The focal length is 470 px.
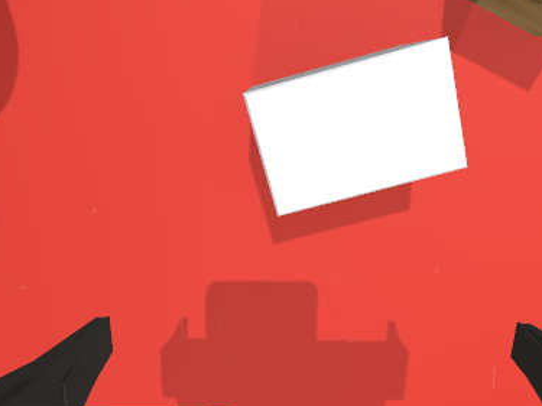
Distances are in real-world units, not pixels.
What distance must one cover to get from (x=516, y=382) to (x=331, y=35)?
0.219m

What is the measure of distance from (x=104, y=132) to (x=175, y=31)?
0.192ft

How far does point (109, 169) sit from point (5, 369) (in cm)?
13.4

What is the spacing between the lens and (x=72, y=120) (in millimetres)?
225

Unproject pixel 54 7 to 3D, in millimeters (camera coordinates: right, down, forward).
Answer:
(-96, -86, 212)

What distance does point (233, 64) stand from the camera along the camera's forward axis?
217 mm

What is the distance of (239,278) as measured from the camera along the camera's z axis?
24.7 cm

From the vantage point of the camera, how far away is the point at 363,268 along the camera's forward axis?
245mm

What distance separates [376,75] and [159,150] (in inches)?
4.60

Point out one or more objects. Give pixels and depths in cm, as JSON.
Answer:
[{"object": "box", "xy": [359, 126], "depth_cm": 15.9}]

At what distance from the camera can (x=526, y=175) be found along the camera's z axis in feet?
0.754

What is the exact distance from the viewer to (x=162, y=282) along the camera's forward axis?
0.248m

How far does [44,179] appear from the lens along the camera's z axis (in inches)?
9.19

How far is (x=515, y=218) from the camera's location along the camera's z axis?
0.775ft

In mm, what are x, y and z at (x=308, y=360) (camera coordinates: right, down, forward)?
(21, 89, 260)
